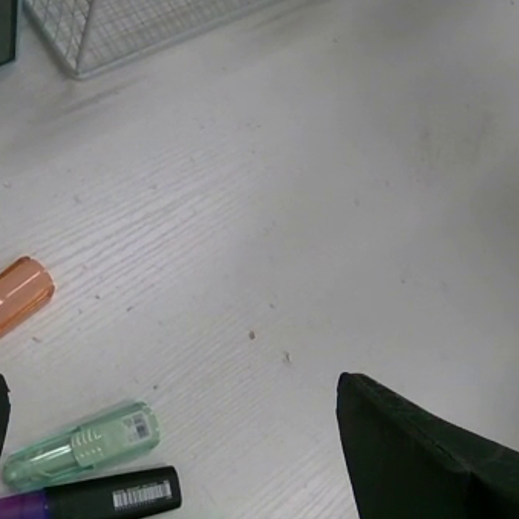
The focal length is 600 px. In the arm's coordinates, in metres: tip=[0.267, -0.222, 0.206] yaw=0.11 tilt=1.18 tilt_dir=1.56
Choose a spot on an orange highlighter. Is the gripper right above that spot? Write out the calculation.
Orange highlighter: at (22, 290)
Going straight down, the gripper lands at: (84, 439)
Gap right in the picture ≈ -0.037 m
Gap up in the picture ≈ 0.080 m
Picture right, in the arm's axes = (cos(yaw), sin(yaw)) = (cos(0.11), sin(0.11)) = (0.994, 0.110)
Picture up, in the arm's axes = (-sin(yaw), cos(yaw)) = (-0.110, 0.994)
Move = gap right · picture right + gap up · picture up = -0.037 · (0.994, 0.110) + 0.080 · (-0.110, 0.994) = (-0.046, 0.075) m
Target = tip + move = (0.267, -0.222) + (-0.046, 0.075) = (0.221, -0.147) m
Length of the move = √((-0.046)² + 0.075²) = 0.088 m
Lined up (within 0.02 m)? 0.088 ≥ 0.02, so no
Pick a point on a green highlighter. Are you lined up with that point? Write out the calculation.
Green highlighter: at (120, 435)
Going straight down, the gripper lands at: (84, 439)
Gap right in the picture ≈ 0.018 m
Gap up in the picture ≈ 0.002 m
Picture right, in the arm's axes = (cos(yaw), sin(yaw)) = (cos(0.11), sin(0.11)) = (0.994, 0.110)
Picture up, in the arm's axes = (-sin(yaw), cos(yaw)) = (-0.110, 0.994)
Move = gap right · picture right + gap up · picture up = 0.018 · (0.994, 0.110) + 0.002 · (-0.110, 0.994) = (0.018, 0.004) m
Target = tip + move = (0.267, -0.222) + (0.018, 0.004) = (0.285, -0.218) m
Length of the move = √(0.018² + 0.004²) = 0.018 m
Lined up (within 0.02 m)? 0.018 < 0.02, so yes
